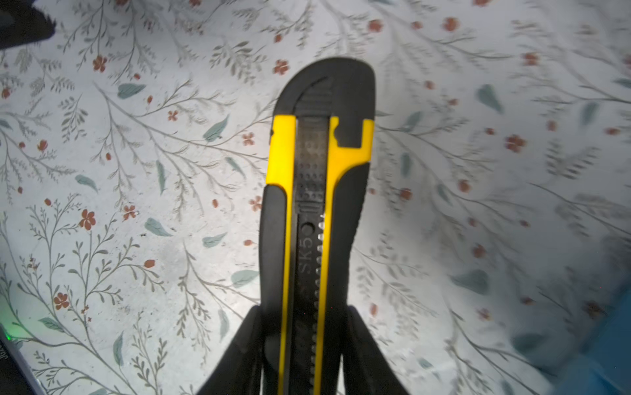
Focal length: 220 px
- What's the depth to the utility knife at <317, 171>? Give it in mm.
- approximately 78 millimetres
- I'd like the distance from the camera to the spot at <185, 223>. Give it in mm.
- approximately 221 millimetres
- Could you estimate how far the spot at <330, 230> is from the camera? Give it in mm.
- approximately 79 millimetres
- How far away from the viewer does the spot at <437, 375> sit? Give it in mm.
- approximately 188 millimetres
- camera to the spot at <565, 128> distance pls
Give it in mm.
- approximately 203 millimetres
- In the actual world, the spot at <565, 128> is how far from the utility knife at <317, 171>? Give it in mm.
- approximately 272 millimetres
